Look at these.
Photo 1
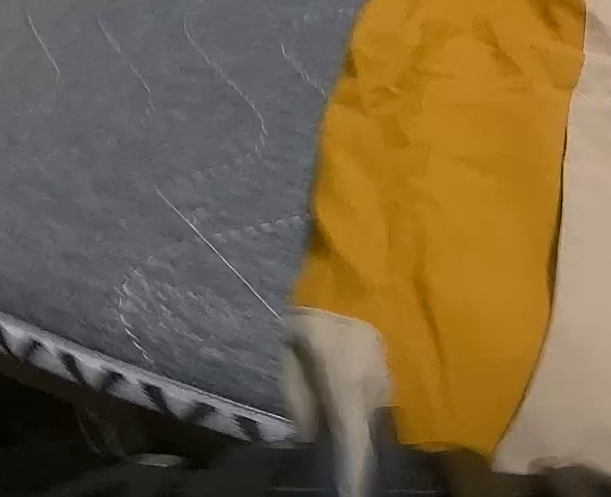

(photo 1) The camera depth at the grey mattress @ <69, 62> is 233 mm.
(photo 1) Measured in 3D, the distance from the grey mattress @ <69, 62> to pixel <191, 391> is 163 mm.
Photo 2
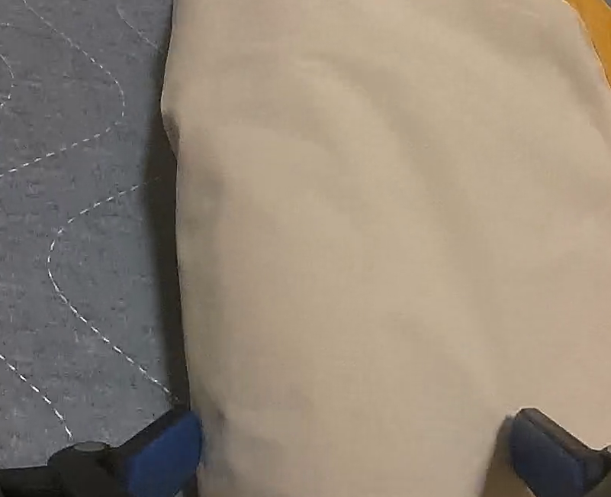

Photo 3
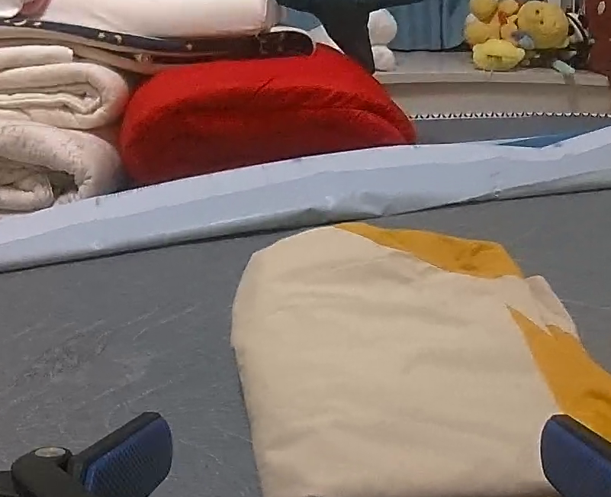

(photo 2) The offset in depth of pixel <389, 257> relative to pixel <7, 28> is -98 mm.
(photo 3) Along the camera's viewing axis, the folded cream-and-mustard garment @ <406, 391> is 422 mm out.
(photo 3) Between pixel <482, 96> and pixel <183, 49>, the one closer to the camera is pixel <183, 49>.
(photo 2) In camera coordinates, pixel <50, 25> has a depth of 238 mm.
